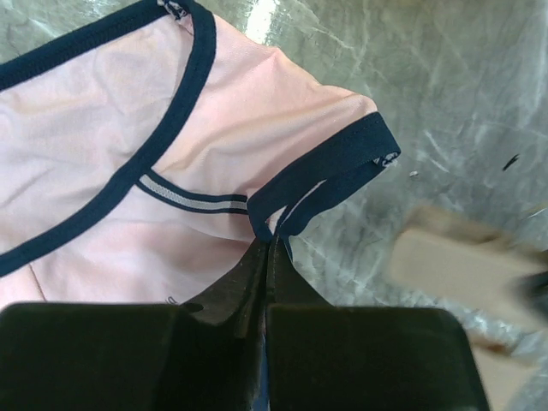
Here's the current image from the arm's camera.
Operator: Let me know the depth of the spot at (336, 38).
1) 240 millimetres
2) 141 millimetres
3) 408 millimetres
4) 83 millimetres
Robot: 2
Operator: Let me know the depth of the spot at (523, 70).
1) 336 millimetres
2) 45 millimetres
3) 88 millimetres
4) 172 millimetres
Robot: 4
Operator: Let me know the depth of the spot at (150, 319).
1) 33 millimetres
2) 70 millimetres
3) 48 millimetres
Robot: 1
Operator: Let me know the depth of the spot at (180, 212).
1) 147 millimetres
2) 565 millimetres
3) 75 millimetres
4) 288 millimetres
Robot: 1
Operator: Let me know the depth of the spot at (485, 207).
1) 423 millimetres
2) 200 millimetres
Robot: 2
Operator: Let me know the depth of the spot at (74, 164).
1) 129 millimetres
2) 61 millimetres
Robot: 1
